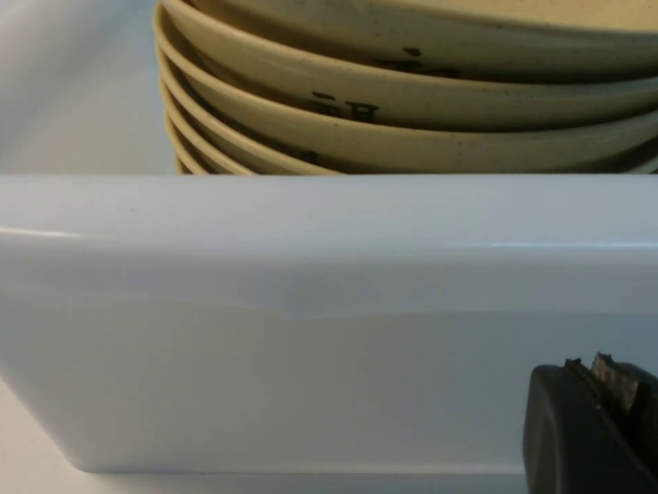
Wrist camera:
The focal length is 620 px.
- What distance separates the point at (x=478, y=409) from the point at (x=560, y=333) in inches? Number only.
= 1.9
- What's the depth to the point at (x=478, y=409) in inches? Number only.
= 8.0
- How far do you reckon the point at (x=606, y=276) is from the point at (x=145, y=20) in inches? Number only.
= 13.0
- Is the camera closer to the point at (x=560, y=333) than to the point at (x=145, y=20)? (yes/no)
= yes
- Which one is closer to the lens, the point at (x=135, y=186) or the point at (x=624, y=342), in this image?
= point at (x=135, y=186)
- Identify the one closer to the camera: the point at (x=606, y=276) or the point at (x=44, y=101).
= point at (x=606, y=276)
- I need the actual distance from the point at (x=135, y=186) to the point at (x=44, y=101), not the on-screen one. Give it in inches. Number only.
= 6.1
